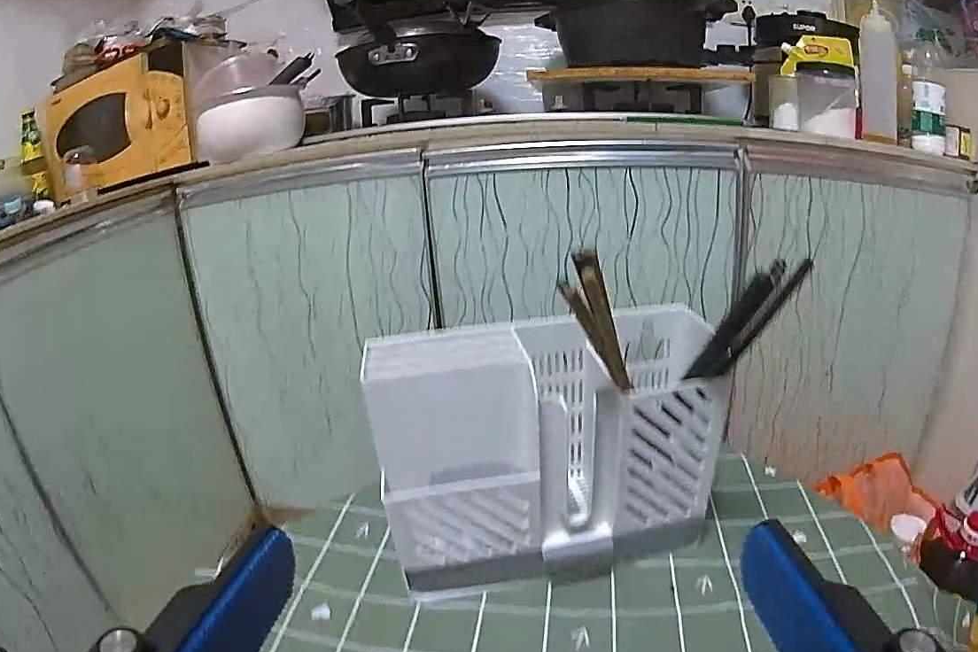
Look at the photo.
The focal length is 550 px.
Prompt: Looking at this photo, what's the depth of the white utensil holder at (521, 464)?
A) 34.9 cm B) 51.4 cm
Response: A) 34.9 cm

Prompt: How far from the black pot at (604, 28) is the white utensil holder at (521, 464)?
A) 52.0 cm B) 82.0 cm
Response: B) 82.0 cm

